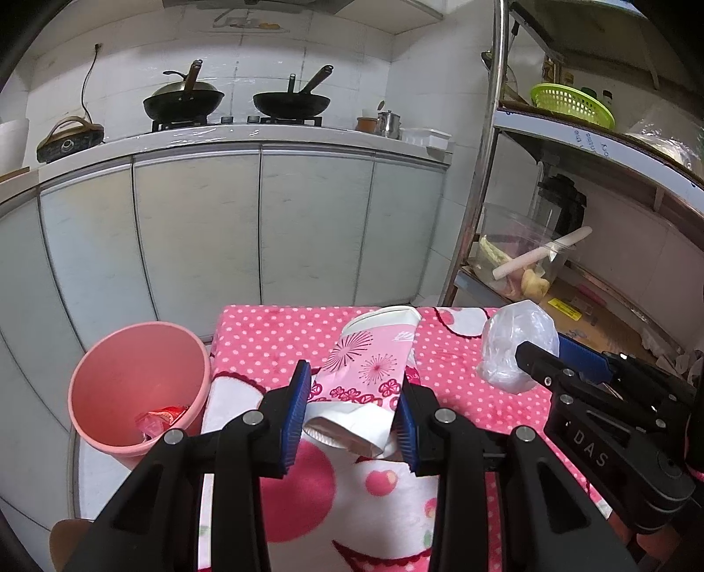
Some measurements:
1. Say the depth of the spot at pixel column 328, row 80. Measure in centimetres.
106.7 centimetres.
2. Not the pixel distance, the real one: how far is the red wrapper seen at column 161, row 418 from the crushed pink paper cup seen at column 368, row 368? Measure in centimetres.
44.1 centimetres.
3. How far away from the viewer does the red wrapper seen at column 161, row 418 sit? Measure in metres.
0.346 metres.
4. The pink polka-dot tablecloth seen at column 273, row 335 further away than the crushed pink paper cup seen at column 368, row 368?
Yep.
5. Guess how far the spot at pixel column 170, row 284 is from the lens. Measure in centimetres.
74.0 centimetres.
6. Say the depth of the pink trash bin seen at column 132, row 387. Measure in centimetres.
32.3 centimetres.
